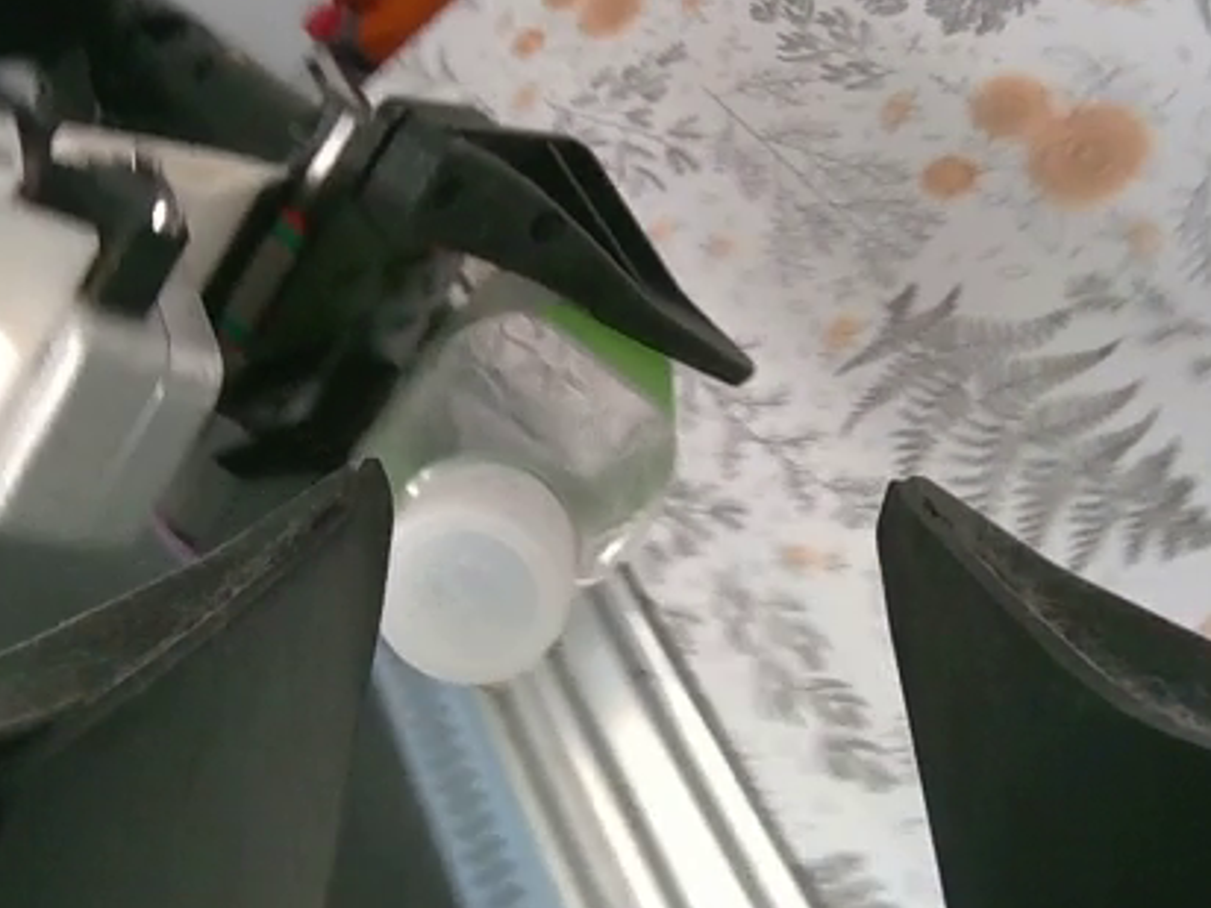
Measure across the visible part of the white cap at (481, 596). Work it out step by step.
Physical span ≈ 3.7 cm
Opposite edges: (470, 686), (498, 462)
Span in pixels = √((498 − 470)² + (686 − 462)²) = 226 px
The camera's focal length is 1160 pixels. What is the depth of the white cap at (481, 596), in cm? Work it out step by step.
Depth = focal length × physical span ÷ span in pixels = 1160 × 3.7 ÷ 226 = 19.0 cm
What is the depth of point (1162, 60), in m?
0.46
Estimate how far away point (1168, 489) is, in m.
0.40
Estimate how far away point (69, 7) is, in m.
0.23
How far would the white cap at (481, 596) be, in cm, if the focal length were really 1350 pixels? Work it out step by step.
Depth = focal length × physical span ÷ span in pixels = 1350 × 3.7 ÷ 226 = 22.1 cm
